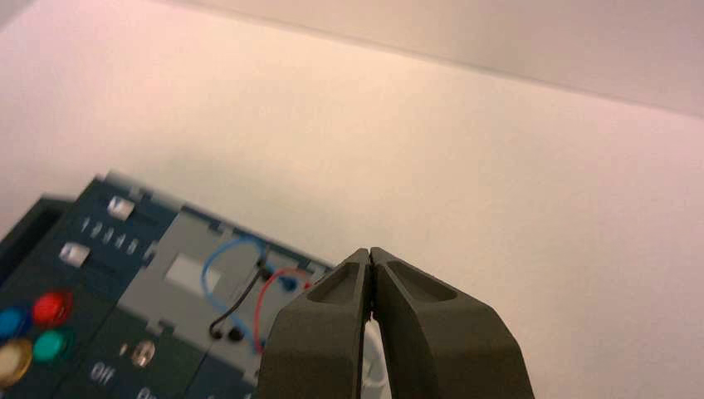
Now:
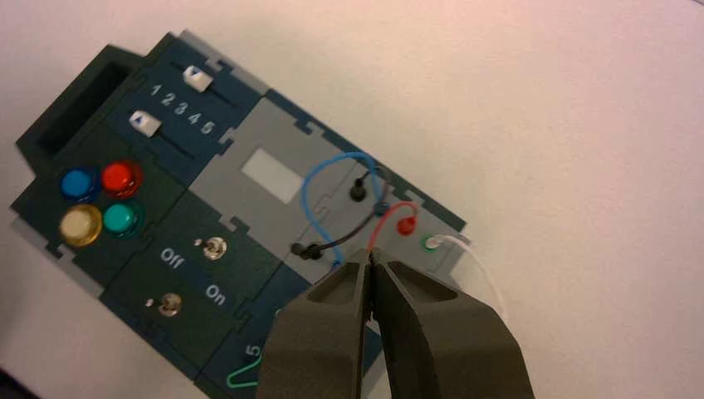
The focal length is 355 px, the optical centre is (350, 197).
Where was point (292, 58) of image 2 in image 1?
[212, 175]
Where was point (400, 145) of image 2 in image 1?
[314, 228]
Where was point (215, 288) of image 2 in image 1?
[146, 392]
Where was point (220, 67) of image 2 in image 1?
[141, 196]
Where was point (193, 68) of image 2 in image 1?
[116, 197]
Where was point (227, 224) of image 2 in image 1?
[155, 327]
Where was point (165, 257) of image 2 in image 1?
[95, 374]
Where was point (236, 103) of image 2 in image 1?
[156, 220]
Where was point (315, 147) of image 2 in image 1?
[227, 243]
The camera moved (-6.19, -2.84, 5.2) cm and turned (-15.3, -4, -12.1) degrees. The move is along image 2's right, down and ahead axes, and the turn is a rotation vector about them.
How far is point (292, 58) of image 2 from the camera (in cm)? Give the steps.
In image 1: (212, 175)
Lens distortion: small
With the camera's turn undone = (212, 175) rotated by (15.3, 4, 12.1) degrees = (250, 50)
Disparity in x = 250 - 292 = -42 px
Pixels from centre = 250 - 350 = -100 px
Depth = (focal length · move right - pixels from centre · move ahead) / disparity = (355 · (-6.19) - (-100) · 5.2) / (-42) = (-2197.45 - (-520)) / (-42) = -1677.45 / (-42) = 39.9 cm
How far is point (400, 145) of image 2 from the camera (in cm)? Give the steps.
In image 1: (314, 228)
Lens distortion: small
With the camera's turn undone = (314, 228) rotated by (15.3, 4, 12.1) degrees = (343, 127)
Disparity in x = 343 - 400 = -57 px
Pixels from centre = 343 - 350 = -7 px
Depth = (focal length · move right - pixels from centre · move ahead) / disparity = (355 · (-6.19) - (-7) · 5.2) / (-57) = (-2197.45 - (-36.4)) / (-57) = -2161.05 / (-57) = 37.9 cm
